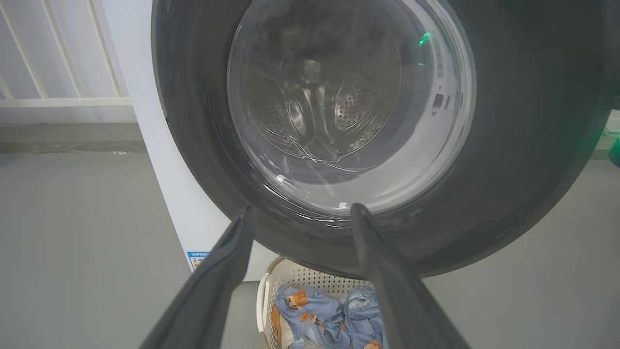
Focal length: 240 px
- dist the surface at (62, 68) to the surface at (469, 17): 1.337 m.
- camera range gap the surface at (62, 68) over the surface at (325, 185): 0.448 m.
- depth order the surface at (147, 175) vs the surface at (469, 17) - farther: The surface at (147, 175).
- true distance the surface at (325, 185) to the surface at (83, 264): 0.668 m.
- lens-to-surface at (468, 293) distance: 0.575 m.
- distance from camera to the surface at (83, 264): 0.599 m.
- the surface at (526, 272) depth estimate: 0.630 m.
